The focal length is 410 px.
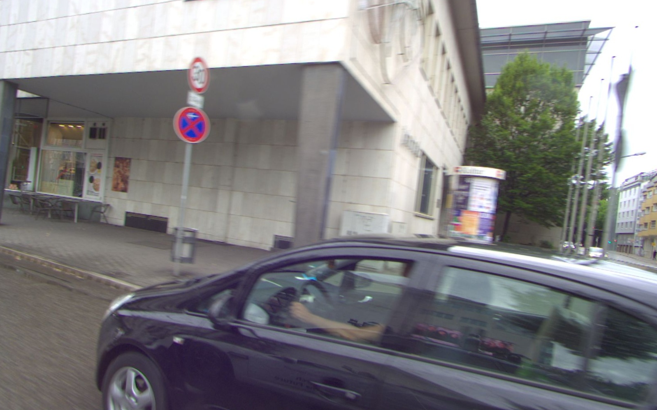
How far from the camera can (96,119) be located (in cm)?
1492

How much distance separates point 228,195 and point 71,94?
5.21 meters

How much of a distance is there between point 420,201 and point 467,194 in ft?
12.5

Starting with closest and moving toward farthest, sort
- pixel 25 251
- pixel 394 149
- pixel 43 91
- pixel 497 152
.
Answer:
pixel 25 251 < pixel 394 149 < pixel 43 91 < pixel 497 152

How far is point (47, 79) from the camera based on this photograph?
10075mm

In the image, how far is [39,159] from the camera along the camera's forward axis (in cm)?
1608

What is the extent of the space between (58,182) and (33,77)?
809 centimetres

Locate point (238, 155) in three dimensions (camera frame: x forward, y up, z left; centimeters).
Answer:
(1237, 146, 276)

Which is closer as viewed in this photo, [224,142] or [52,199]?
[224,142]

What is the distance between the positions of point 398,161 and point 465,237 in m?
2.61

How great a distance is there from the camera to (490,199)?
10.9 m

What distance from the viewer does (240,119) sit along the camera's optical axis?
40.2 ft

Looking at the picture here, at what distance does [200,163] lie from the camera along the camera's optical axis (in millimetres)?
12900

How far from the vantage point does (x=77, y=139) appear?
16.5m

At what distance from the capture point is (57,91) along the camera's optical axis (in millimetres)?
11216

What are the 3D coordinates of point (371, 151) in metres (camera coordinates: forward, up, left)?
(10.76, 1.35, -1.11)

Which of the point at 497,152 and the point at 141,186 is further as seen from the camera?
the point at 497,152

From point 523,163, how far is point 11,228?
79.2ft

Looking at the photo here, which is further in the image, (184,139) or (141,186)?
(141,186)

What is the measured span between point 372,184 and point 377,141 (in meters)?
1.08

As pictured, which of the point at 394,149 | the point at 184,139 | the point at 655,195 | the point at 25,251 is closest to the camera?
the point at 184,139

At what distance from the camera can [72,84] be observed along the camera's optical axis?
33.6 ft

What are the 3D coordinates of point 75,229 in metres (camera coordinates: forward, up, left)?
(12.14, -0.71, 7.79)
